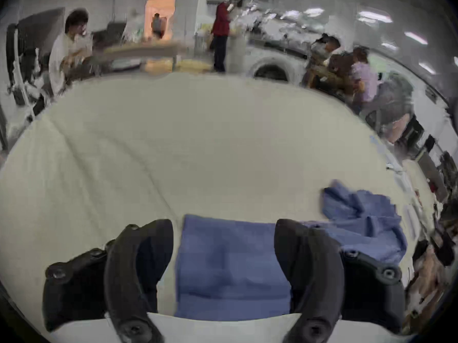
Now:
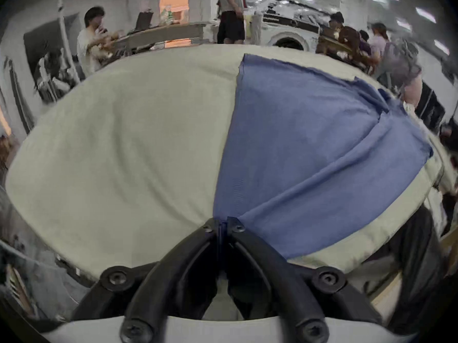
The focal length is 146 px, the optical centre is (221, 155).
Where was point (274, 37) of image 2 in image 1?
[258, 63]
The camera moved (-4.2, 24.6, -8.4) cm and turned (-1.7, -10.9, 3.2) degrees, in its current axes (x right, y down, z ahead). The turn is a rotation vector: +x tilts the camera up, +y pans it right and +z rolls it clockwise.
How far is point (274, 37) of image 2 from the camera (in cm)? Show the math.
Match in image 1: (258, 63)
Lens distortion: too large to triangulate
Depth by eye ~ 97.4 cm
